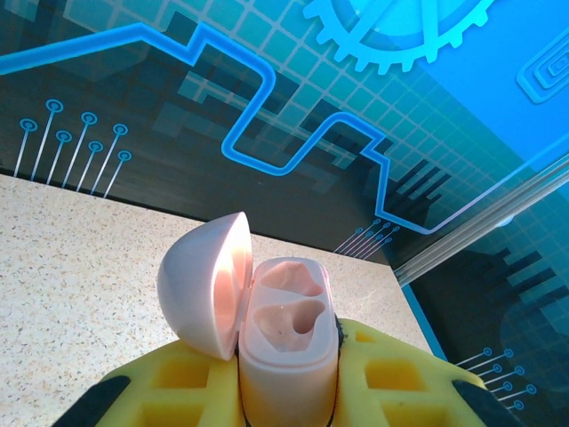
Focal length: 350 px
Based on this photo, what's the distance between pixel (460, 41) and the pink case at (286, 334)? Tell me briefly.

The distance separating pixel (460, 41) and the pink case at (286, 334) is roughly 53.2 centimeters.

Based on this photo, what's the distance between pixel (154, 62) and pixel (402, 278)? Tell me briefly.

The distance separating pixel (154, 62) and pixel (402, 278) is roughly 81.4 centimeters.

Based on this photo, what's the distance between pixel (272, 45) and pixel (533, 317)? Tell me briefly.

The distance separating pixel (272, 45) and pixel (533, 317) is roughly 75.6 centimeters.

